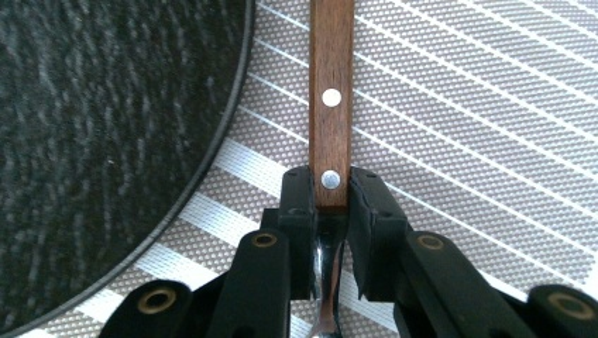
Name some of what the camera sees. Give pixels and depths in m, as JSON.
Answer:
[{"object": "brown wooden riveted handle", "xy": [332, 85], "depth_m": 0.088}]

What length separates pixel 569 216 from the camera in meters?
0.11

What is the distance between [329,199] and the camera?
90mm

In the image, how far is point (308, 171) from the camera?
0.09m

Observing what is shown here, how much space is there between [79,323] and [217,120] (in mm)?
90

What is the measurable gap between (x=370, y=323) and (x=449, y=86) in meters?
0.09

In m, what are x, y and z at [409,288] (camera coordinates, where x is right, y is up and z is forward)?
(0.025, -0.026, 0.068)

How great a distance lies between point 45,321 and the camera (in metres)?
0.09

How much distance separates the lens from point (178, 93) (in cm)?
9.6

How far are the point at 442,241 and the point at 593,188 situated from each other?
8.9 centimetres

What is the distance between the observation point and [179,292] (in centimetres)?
5.7

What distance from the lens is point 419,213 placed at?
0.11 m

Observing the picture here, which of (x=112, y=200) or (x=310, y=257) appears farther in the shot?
(x=112, y=200)

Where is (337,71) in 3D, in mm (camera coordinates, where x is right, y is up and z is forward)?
(11, 28, 87)

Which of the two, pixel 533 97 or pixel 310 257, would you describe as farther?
pixel 533 97

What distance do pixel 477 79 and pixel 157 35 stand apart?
0.12m

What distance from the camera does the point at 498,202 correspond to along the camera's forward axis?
11.3 cm
